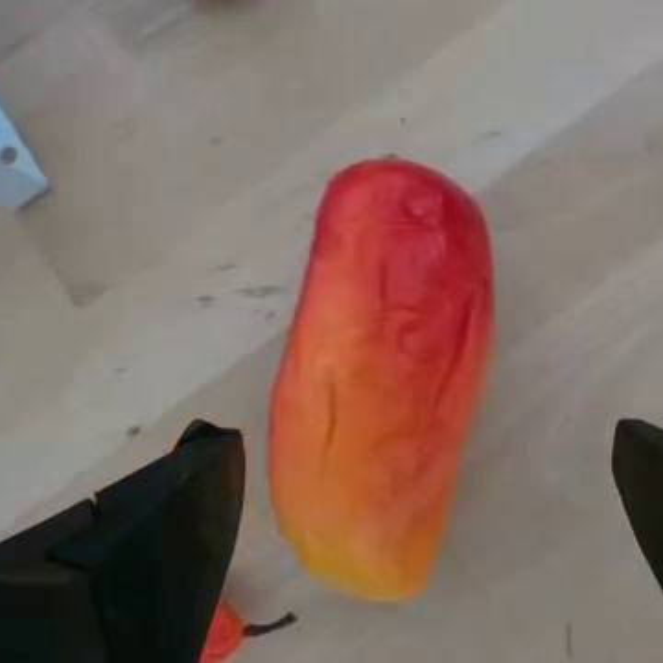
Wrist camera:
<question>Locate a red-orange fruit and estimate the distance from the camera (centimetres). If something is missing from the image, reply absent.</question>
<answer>x=382, y=374, 14.3 cm</answer>
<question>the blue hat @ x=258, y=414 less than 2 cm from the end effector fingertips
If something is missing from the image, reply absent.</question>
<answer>absent</answer>
